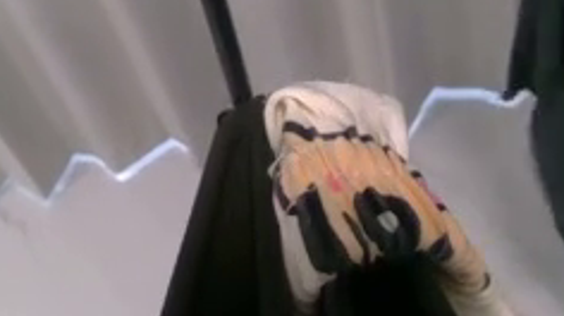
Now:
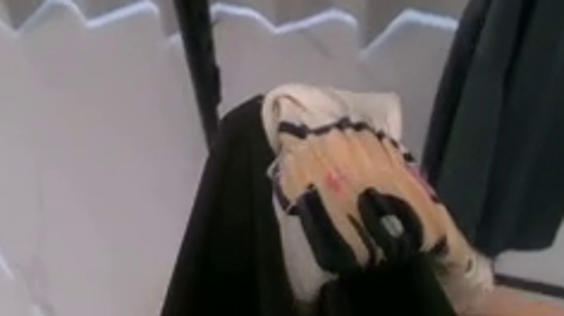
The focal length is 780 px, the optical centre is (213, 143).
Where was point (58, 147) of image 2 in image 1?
[119, 309]
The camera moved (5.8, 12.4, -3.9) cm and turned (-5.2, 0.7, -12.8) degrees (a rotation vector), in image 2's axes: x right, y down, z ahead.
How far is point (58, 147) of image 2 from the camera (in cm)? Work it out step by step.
In image 1: (119, 309)
Lens distortion: small
With the camera's turn undone = (119, 309) rotated by (5.2, -0.7, 12.8) degrees = (84, 211)
Shift in y = 211 - 147 = 64 px
Pixels from centre = 211 - 143 = 68 px
Depth = (focal length * move down - pixels from centre * move ahead) / shift = (780 * 12.4 - 68 * (-3.9)) / 64 = (9672 - (-265.2)) / 64 = 9937.2 / 64 = 155.3 cm
